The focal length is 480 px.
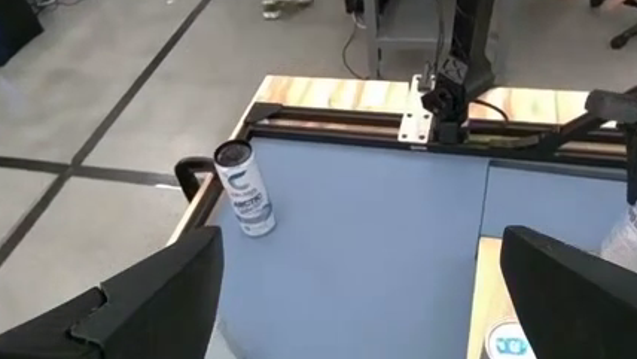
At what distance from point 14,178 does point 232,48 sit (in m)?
1.29

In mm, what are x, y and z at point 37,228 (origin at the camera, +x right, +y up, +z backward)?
(-1173, -204, -2009)

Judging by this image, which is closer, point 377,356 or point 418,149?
point 377,356

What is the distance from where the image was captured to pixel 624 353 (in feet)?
0.23

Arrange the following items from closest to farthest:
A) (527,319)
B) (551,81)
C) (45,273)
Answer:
(527,319), (45,273), (551,81)

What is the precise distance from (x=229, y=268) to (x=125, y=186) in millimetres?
1550

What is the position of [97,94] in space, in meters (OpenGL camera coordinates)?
(-1.216, 0.468, -2.624)

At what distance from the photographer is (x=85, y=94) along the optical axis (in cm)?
264.3

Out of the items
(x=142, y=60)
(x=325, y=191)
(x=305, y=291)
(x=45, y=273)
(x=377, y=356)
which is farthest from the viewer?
(x=142, y=60)

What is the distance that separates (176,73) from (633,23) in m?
2.36

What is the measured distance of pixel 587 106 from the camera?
0.44 meters

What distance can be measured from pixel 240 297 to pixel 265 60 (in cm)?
208.6

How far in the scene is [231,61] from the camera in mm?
2640

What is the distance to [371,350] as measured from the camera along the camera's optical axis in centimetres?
60.2

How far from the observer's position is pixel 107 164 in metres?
2.21

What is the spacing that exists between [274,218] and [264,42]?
7.049 feet

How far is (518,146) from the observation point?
0.77m

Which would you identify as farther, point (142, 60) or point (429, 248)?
point (142, 60)

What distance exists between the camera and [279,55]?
2598 millimetres

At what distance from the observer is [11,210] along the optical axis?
2106mm

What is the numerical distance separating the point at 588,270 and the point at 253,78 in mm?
2506

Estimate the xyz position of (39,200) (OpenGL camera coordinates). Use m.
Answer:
(-1.239, -0.091, -2.129)

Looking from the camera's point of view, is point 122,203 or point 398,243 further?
point 122,203
